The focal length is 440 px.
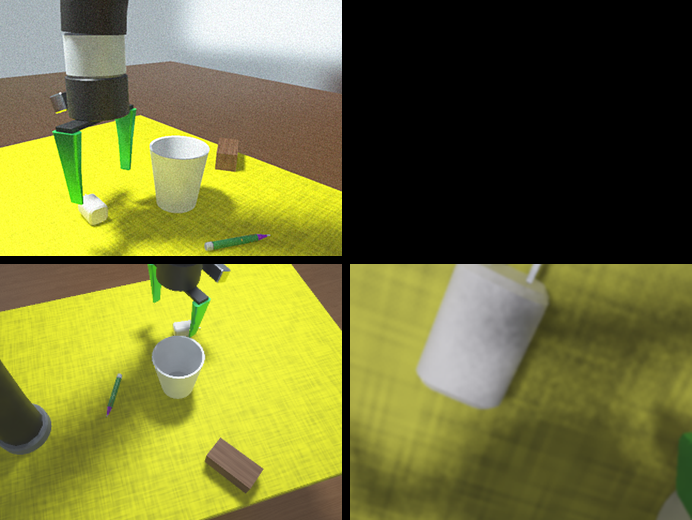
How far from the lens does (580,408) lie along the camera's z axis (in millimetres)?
160

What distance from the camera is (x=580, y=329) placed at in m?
0.15

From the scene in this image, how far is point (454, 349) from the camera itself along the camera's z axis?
0.13 m

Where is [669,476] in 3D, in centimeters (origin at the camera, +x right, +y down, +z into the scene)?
(5.7, 3.3, 16.9)

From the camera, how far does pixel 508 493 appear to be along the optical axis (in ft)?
0.58

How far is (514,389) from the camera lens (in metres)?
0.16

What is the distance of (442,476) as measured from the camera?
175 millimetres

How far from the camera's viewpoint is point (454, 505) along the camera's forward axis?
0.18m

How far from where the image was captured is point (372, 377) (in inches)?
6.32

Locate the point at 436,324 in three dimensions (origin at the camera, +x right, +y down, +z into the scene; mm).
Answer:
(-24, -19, 128)

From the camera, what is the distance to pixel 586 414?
161mm
